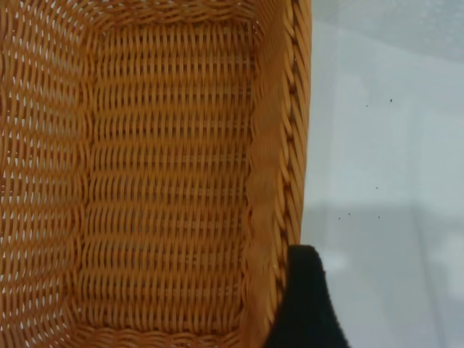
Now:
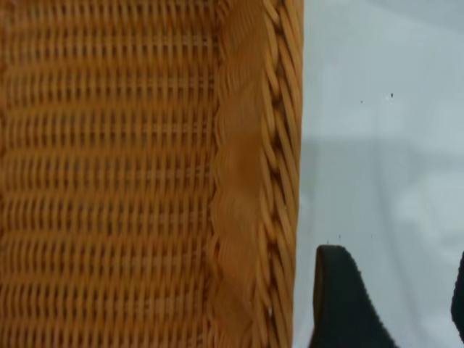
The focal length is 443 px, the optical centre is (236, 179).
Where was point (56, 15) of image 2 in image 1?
[135, 43]
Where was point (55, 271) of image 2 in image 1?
[127, 232]
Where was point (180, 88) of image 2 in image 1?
[224, 94]
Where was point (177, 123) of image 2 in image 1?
[221, 120]
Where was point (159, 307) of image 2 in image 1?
[204, 260]
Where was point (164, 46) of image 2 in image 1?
[214, 64]
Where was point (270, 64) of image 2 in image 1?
[288, 64]
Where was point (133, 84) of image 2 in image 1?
[189, 92]
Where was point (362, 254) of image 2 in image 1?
[366, 224]
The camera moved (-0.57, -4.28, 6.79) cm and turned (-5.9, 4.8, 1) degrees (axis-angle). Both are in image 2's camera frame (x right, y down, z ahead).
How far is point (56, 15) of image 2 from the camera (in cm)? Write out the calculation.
Same point in image 1: (135, 43)
Lens distortion: small
Corrected for the turn = (135, 43) rotated by (5.9, -4.8, -1) degrees = (87, -10)
Parallax in x = 87 - 56 = 31 px
Pixels from centre = 87 - 236 = -149 px
Depth = (focal length * move right - pixels from centre * move ahead) / parallax = (443 * (-0.57) - (-149) * 6.79) / 31 = (-252.51 - (-1011.71)) / 31 = 759.2 / 31 = 24.5 cm
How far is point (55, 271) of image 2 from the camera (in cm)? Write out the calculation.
Same point in image 1: (127, 232)
Lens distortion: small
Corrected for the turn = (127, 232) rotated by (5.9, -4.8, -1) degrees = (88, 189)
Parallax in y = 189 - 271 = -82 px
Pixels from centre = 189 - 179 = 10 px
Depth = (focal length * move down - pixels from centre * move ahead) / parallax = (443 * (-4.28) - 10 * 6.79) / (-82) = (-1896.04 - 67.9) / (-82) = -1963.94 / (-82) = 24.0 cm
